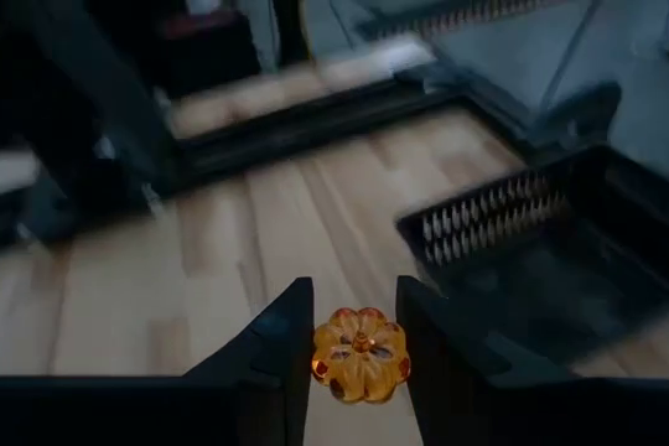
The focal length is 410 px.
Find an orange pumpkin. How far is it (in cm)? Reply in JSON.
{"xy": [361, 358], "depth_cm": 8.6}
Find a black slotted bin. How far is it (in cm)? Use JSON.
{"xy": [561, 249], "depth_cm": 26.8}
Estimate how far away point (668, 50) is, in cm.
170.7
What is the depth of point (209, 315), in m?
0.275
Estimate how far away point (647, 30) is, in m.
1.854
